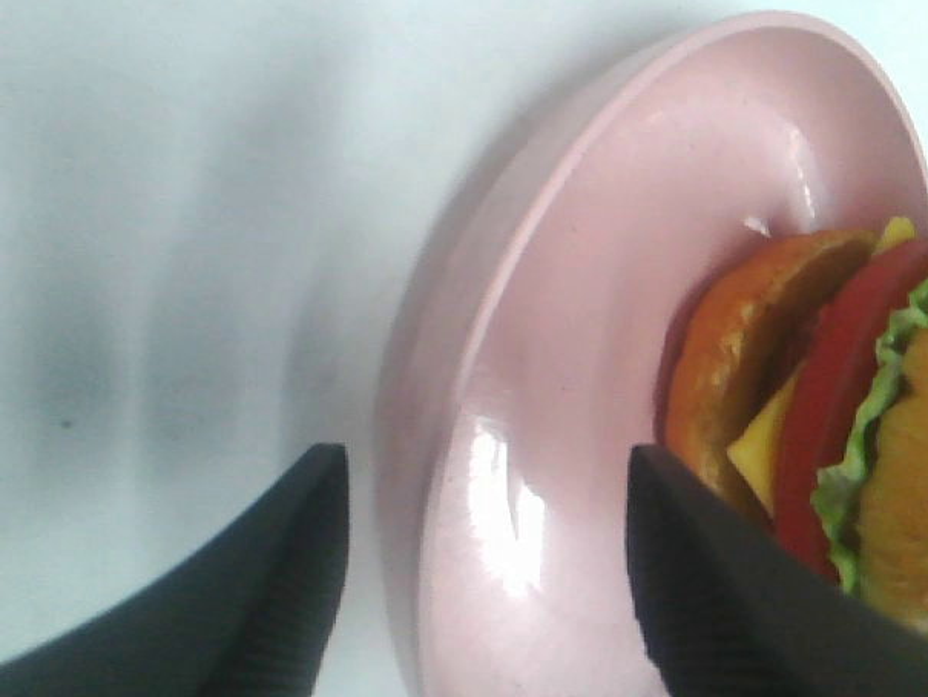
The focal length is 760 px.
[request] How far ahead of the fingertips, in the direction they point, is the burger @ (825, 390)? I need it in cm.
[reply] Something like 4.6 cm.
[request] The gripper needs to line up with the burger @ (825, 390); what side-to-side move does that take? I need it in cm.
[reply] Estimate: 7.3 cm to the right.
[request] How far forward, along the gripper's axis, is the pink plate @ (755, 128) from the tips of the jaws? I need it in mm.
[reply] 105 mm or so.
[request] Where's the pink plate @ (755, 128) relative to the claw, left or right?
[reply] Should be right.
